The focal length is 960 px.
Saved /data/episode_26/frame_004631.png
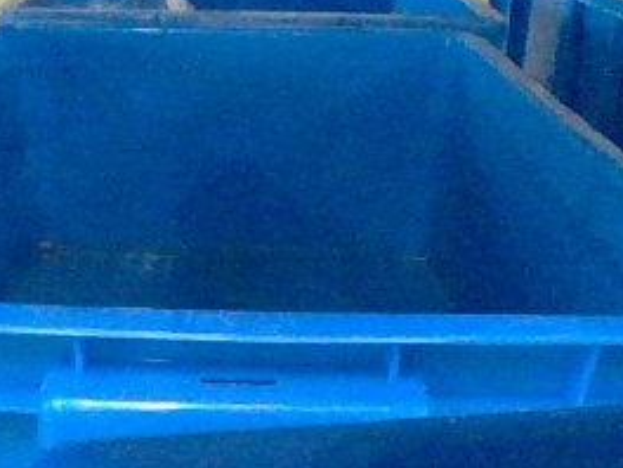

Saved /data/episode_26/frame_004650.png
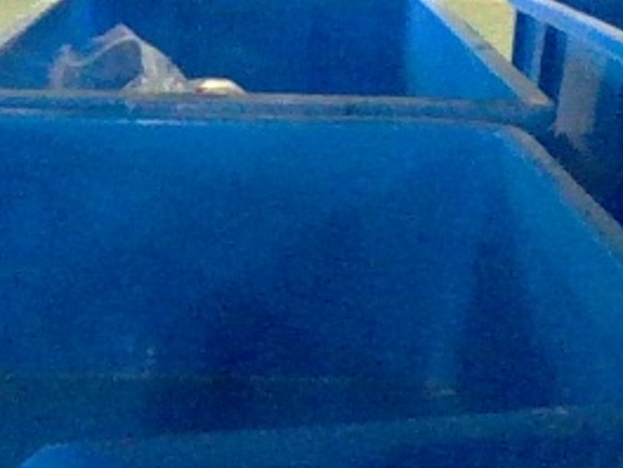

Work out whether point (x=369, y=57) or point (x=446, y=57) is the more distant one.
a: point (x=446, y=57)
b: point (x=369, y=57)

b

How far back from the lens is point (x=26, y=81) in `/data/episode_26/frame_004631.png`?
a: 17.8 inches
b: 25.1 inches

b

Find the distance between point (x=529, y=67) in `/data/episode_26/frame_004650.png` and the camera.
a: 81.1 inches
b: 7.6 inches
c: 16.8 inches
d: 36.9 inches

d

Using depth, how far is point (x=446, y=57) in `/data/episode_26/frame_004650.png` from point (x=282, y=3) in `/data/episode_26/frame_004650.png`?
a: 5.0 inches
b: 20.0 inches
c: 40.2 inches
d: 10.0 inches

d

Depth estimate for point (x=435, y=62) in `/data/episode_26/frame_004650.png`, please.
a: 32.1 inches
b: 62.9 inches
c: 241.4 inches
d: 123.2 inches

a

